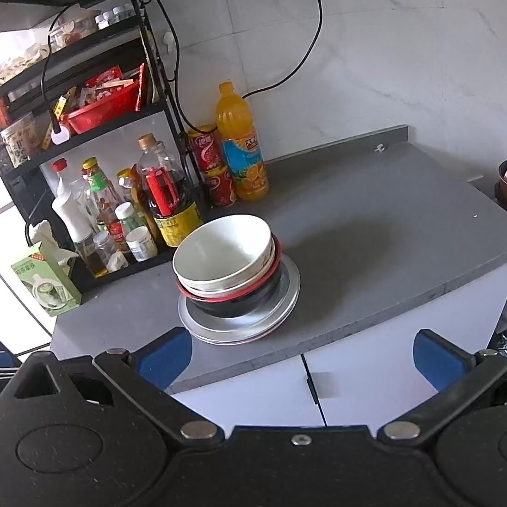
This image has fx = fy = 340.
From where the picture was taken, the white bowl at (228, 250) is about 565 mm away.
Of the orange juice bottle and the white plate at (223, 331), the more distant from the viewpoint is the orange juice bottle.
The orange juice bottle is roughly 81 mm across.
